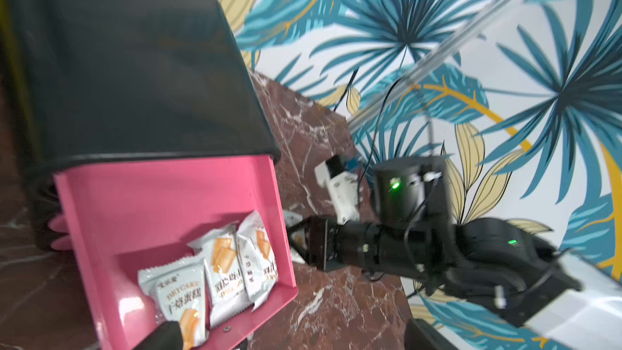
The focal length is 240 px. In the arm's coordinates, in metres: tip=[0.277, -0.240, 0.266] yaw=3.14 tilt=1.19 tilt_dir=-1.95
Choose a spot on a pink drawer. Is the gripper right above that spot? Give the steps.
Pink drawer: pixel (160, 205)
Going straight down, the gripper lands at: (134, 348)
Offset right in the image: about -0.038 m, ignoring height (the point only appears right of the landing spot because of the viewpoint)
Offset up in the image: about 0.095 m
Image right, in the arm's axes = (cos(yaw), sin(yaw)) = (cos(3.14), sin(3.14)) = (-1.000, 0.002)
Image up, in the arm's axes = (-sin(yaw), cos(yaw)) = (-0.002, -1.000)
Move = offset right * image right + offset up * image up = -0.038 * (-1.000, 0.002) + 0.095 * (-0.002, -1.000) = (0.038, -0.095) m
Target = tip + move = (0.277, -0.240) + (0.038, -0.095) = (0.315, -0.335) m
Length of the move = sqrt(0.038^2 + (-0.095)^2) = 0.102 m
Lined up (within 0.02 m)? 0.102 >= 0.02, so no
